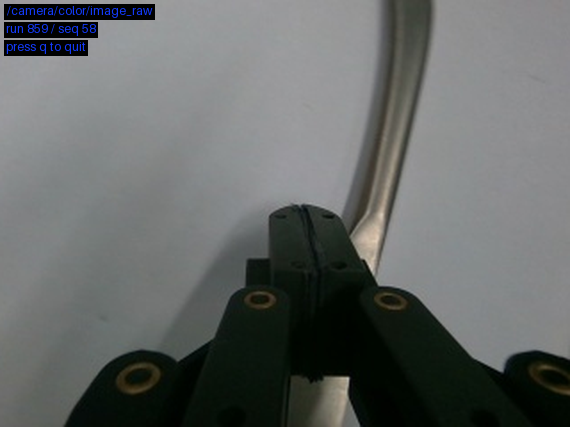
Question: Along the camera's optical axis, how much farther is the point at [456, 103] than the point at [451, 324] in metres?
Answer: 0.027 meters.

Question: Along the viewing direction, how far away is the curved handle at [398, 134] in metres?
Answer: 0.133 meters.

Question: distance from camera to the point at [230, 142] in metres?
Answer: 0.122 meters.

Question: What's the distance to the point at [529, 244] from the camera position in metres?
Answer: 0.129 meters.

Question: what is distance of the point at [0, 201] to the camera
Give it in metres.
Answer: 0.104 meters.

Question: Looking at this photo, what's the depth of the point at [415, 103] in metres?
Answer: 0.139 meters.

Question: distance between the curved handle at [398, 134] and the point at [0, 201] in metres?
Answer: 0.124 meters.

